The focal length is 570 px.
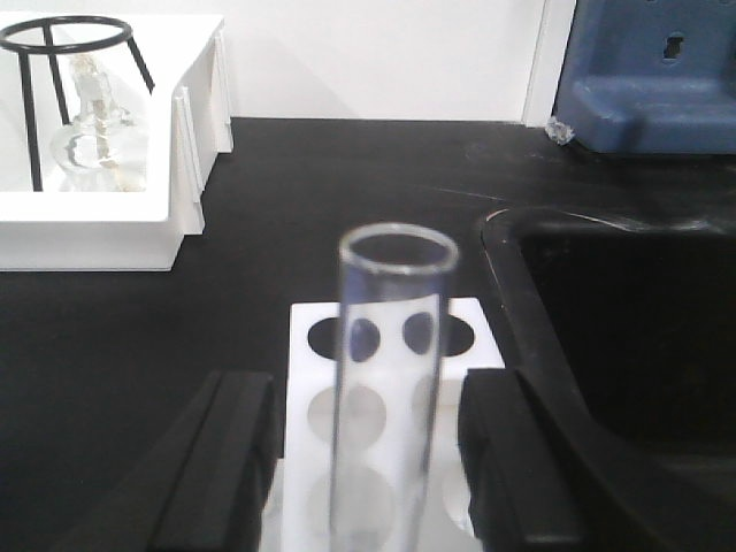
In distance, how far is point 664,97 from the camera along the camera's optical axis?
53.1cm

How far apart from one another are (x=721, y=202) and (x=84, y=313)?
1.572 ft

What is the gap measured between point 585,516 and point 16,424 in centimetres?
28.5

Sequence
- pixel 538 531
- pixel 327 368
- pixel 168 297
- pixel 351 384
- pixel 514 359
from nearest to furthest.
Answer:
pixel 538 531 → pixel 351 384 → pixel 327 368 → pixel 514 359 → pixel 168 297

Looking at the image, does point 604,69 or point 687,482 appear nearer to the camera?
point 687,482

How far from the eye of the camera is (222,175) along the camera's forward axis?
0.489 metres

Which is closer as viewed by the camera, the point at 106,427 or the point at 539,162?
the point at 106,427

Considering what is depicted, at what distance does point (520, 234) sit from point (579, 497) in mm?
361

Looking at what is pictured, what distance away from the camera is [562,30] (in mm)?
542

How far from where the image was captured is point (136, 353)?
31.7cm

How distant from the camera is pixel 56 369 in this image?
0.306 metres

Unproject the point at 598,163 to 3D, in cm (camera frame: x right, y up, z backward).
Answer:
(21.0, 8.6, -51.9)

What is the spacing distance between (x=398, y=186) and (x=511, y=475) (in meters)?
0.408

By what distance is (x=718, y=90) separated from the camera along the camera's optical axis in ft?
1.786

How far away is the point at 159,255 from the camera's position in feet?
1.206

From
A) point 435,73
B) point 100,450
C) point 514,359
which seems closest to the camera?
point 100,450

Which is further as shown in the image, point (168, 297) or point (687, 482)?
point (168, 297)

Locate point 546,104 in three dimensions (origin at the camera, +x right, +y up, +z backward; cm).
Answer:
(18.1, 15.7, -57.9)

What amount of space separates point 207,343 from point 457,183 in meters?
0.259

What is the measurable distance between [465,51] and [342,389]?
0.525 metres

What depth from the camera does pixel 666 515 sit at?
2.63 inches

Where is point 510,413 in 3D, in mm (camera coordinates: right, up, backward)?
(24, -26, -98)

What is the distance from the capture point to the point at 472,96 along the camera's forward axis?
0.590 metres
